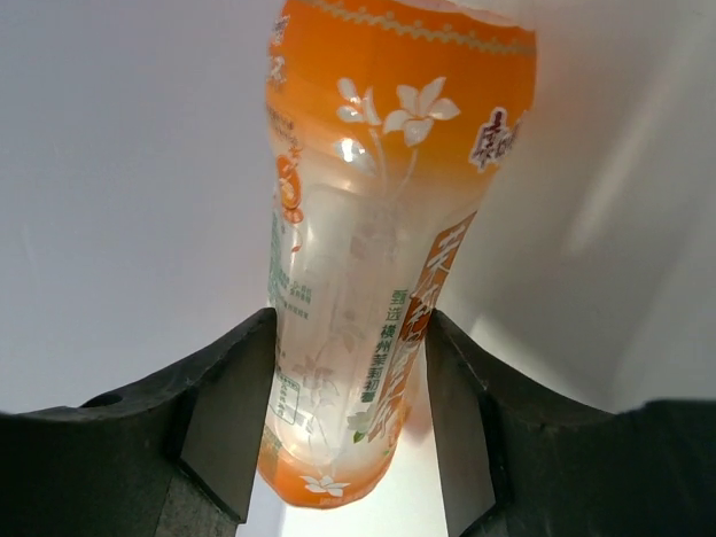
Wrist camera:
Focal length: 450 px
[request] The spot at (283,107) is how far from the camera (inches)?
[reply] 3.5 inches.
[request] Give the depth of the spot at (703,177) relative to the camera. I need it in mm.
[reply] 83 millimetres.
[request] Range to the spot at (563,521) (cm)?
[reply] 4.6 centimetres.
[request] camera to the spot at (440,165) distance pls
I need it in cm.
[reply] 9.0 centimetres.
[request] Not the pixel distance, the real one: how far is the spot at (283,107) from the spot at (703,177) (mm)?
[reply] 82 millimetres.
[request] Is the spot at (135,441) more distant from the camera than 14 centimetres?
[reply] No.
